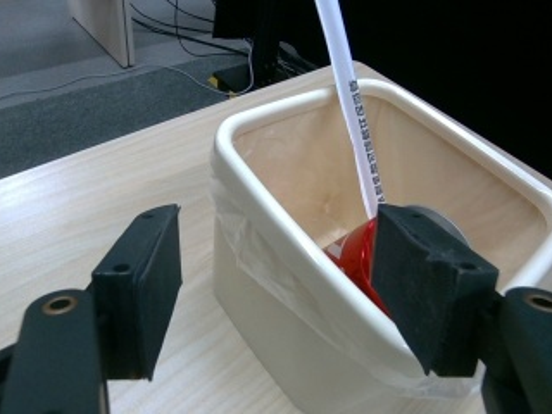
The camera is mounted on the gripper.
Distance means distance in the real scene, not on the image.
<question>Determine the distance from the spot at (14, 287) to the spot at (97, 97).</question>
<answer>1406 millimeters</answer>
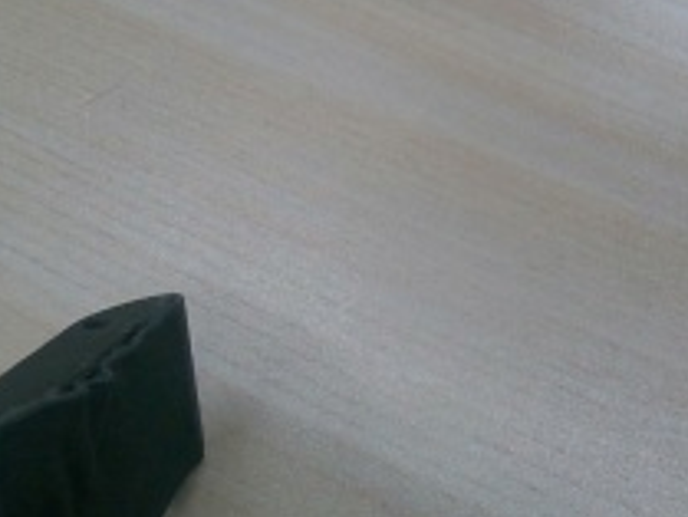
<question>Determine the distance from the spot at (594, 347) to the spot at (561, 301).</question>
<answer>9 millimeters</answer>
